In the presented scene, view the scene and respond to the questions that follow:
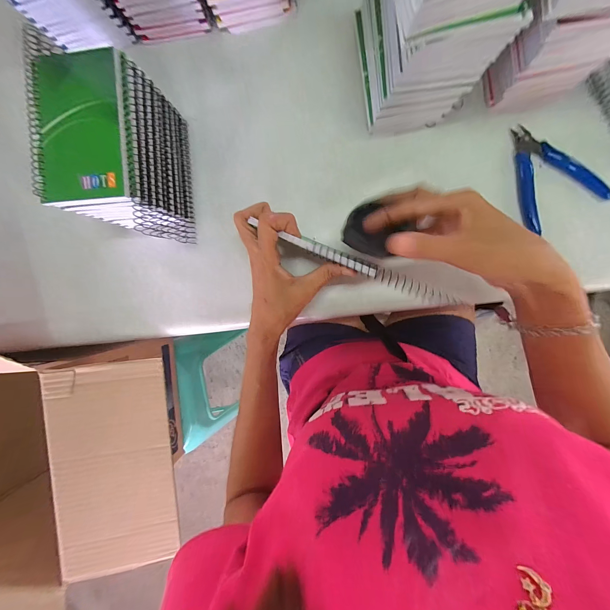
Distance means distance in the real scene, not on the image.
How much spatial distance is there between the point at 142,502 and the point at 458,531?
1.212ft

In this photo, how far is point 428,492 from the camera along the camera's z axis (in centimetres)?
18.0

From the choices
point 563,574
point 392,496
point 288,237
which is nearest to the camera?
point 563,574

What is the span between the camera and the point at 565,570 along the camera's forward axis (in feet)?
0.442

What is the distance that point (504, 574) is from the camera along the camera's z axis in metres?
0.136

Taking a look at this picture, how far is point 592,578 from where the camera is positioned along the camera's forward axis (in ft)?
0.430

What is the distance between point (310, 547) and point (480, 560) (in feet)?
0.302

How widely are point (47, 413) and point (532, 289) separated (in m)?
0.520

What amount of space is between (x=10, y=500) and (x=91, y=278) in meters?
0.466

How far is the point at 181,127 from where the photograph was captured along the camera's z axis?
1.108ft

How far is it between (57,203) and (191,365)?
1.479 ft

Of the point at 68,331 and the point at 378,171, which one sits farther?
the point at 68,331

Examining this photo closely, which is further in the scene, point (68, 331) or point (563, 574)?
point (68, 331)

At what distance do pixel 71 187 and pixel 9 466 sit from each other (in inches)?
21.96

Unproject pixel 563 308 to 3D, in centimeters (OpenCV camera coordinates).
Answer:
(20.6, 0.2, 22.4)

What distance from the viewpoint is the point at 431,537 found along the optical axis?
158 mm

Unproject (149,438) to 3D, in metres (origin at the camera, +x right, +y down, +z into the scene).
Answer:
(-0.194, 0.166, 0.349)

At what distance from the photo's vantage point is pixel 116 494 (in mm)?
350

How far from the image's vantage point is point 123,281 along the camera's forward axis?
357 mm

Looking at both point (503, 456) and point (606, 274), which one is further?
point (606, 274)

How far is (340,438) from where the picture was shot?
228mm

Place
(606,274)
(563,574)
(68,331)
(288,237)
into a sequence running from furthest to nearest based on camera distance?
1. (68,331)
2. (606,274)
3. (288,237)
4. (563,574)

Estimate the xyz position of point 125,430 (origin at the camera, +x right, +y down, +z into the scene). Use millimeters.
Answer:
(-223, 155, 347)
